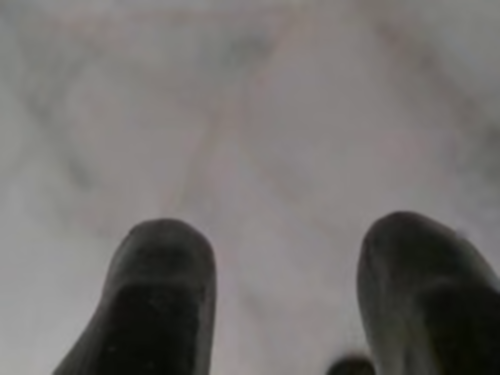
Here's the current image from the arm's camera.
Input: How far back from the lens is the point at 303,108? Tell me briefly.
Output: The camera depth at the point at 303,108 is 673 millimeters.
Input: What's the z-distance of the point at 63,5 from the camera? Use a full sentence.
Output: The range from the camera to the point at 63,5 is 722 millimeters.
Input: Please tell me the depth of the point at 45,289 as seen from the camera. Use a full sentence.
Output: The point at 45,289 has a depth from the camera of 687 millimeters.
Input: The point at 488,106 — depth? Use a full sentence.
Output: The distance between the lens and the point at 488,106 is 653 millimeters.
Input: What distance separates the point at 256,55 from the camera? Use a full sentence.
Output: The camera sees the point at 256,55 at a depth of 683 millimeters.
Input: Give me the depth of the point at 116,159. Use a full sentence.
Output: Measured from the camera, the point at 116,159 is 690 millimeters away.
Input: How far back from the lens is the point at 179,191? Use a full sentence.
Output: The camera sees the point at 179,191 at a depth of 679 millimeters.
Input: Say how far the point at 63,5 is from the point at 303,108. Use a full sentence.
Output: The distance separating the point at 63,5 and the point at 303,108 is roughly 271 millimeters.
